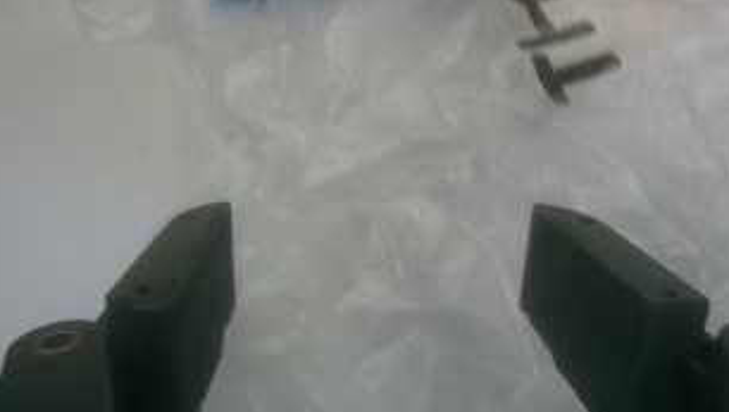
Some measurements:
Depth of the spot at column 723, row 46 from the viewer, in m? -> About 0.181 m.
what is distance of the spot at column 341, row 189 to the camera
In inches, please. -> I'd estimate 6.9 in.
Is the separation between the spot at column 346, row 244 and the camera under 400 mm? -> yep
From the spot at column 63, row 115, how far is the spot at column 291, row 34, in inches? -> Somewhere around 3.9 in.
